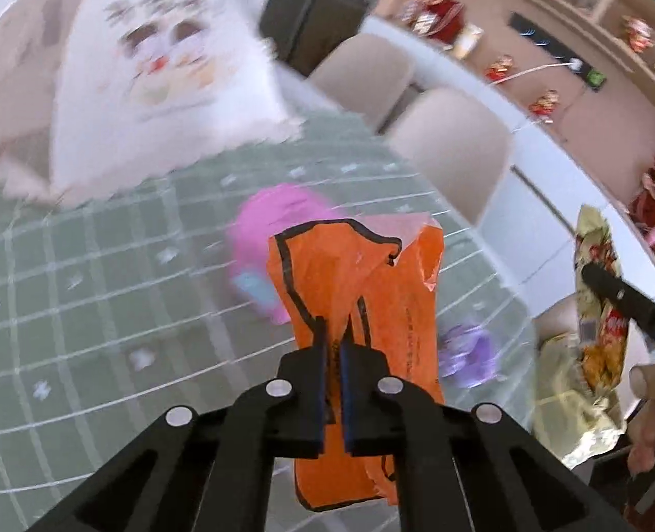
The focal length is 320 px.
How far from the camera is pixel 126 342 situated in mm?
216

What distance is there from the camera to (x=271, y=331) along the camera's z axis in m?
0.279

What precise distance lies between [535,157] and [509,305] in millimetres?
779

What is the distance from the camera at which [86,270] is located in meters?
0.232

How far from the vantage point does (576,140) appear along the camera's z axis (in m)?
0.937

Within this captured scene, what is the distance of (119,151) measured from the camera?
0.953 ft

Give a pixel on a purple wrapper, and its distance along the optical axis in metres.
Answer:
(468, 354), 0.299 metres

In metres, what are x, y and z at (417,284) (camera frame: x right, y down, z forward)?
(0.036, 0.008, 0.124)

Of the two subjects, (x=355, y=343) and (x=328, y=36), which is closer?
(x=355, y=343)

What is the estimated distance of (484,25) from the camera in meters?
0.997

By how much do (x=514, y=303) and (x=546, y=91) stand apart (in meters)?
1.112

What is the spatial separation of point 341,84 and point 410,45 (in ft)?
1.172

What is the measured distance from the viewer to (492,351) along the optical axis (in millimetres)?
319

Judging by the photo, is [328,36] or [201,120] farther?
[328,36]

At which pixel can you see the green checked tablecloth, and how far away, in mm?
[73, 334], 197 mm

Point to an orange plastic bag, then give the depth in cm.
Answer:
(373,282), 11.6 cm

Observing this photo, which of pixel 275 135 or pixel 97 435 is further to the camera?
pixel 275 135

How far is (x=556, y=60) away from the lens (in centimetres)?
84.3

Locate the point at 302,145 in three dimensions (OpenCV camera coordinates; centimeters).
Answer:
(-4.1, -19.2, 47.8)

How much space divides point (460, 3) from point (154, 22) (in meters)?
1.473
